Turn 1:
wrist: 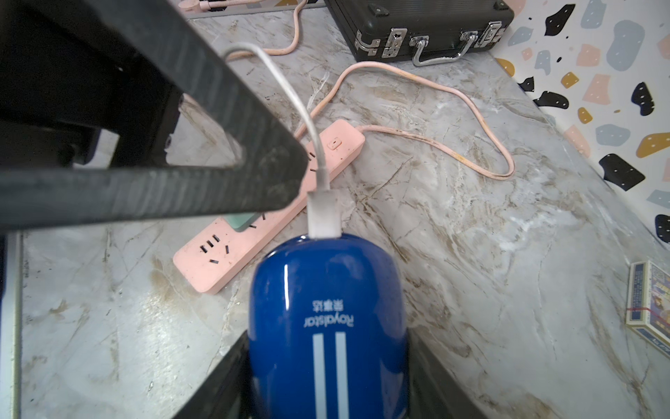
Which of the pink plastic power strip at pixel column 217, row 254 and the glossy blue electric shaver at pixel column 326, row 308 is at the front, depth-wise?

The glossy blue electric shaver

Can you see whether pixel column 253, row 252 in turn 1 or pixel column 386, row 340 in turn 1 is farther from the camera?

Pixel column 253, row 252 in turn 1

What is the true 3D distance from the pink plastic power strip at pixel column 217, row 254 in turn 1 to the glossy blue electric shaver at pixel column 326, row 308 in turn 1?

16.3 centimeters

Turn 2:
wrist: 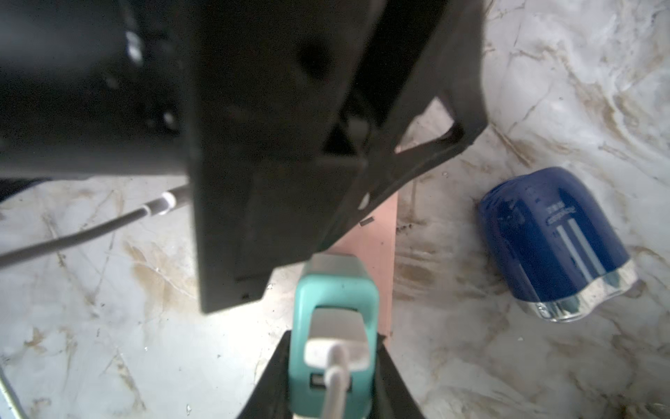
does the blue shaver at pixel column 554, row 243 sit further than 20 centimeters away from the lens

No

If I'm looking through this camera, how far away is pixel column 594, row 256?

11.2 centimeters

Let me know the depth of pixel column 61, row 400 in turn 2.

13.8 centimeters

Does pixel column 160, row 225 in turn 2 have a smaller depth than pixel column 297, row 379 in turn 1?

No

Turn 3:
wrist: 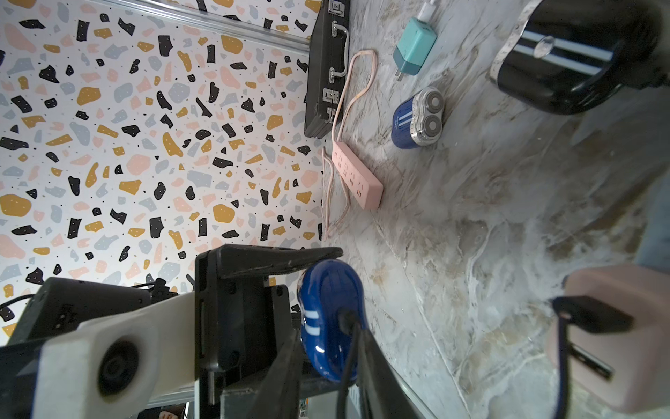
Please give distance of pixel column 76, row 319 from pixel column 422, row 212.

30.7 centimeters

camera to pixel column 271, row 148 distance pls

77.5 centimeters

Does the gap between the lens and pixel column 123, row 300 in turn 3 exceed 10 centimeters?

Yes

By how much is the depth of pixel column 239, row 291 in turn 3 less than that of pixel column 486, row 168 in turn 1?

17.2 centimeters

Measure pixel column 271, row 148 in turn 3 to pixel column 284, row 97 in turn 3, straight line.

16.4 centimeters

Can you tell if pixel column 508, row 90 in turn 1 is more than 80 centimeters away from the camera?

No

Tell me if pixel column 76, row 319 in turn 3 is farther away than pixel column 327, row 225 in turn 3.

No

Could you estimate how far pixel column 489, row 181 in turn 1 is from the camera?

32.6 centimeters

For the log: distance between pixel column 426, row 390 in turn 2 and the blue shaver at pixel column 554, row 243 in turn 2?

10.3 centimeters

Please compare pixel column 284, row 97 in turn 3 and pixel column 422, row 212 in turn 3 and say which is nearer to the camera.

Pixel column 422, row 212 in turn 3

